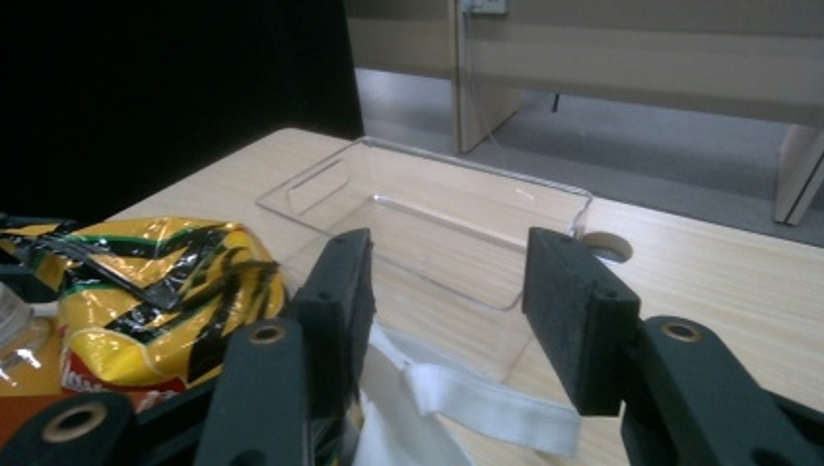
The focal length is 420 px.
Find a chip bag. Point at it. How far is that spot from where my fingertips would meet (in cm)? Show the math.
Where the fingertips would meet: pixel (444, 258), depth ≈ 11.2 cm
Chip bag: pixel (164, 280), depth ≈ 14.9 cm
Forward = object depth − fingertip depth = 14.9 − 11.2 = 3.7 cm
Right of the fingertips ≈ -9.6 cm
Down from the fingertips ≈ 1.0 cm
Total distance = √(forward² + right² + down²) = √(3.7² + (-9.6)² + 1.0²) = 10.3 cm
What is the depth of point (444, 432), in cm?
17.6
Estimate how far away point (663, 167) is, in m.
1.635
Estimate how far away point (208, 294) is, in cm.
14.8
